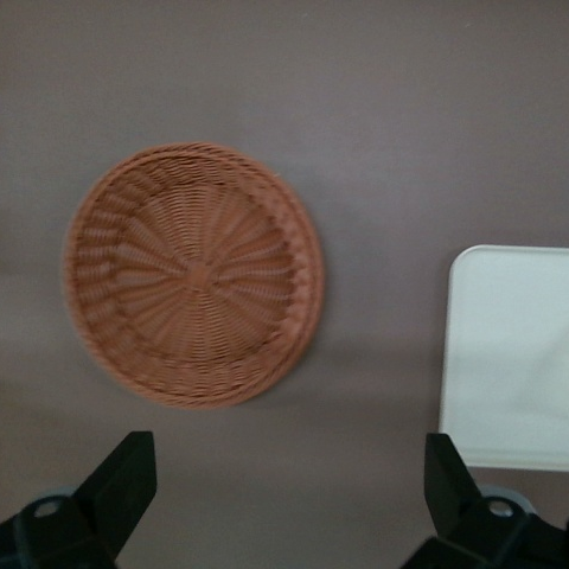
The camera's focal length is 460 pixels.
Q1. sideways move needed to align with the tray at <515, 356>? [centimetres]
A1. 23.6 centimetres to the right.

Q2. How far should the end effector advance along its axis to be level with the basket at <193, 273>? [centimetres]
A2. 38.9 centimetres.

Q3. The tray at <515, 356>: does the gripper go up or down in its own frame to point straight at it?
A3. Down.

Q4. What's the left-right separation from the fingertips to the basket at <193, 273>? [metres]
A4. 0.145 metres to the left.

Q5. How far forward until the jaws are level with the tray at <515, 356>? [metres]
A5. 0.370 metres.

